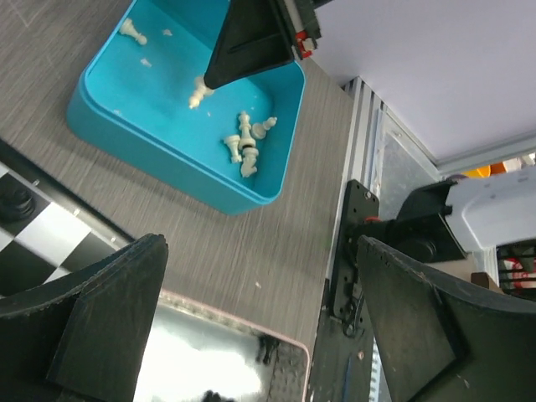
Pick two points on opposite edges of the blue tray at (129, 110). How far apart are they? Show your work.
Actual span: about 19.4 cm
Opposite edges: (105, 44), (291, 141)
Span in the image = sqrt((291 - 105)^2 + (141 - 44)^2) = 210 px
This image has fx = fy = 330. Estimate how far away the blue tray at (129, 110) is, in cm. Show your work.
Depth = focal length * actual span / span in the image = 330 * 19.4 / 210 = 30.5 cm
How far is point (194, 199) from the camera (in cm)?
31.7
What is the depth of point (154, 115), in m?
0.307
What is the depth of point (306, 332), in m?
0.369
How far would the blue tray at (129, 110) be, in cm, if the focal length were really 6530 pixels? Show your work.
Depth = focal length * actual span / span in the image = 6530 * 19.4 / 210 = 603.2 cm
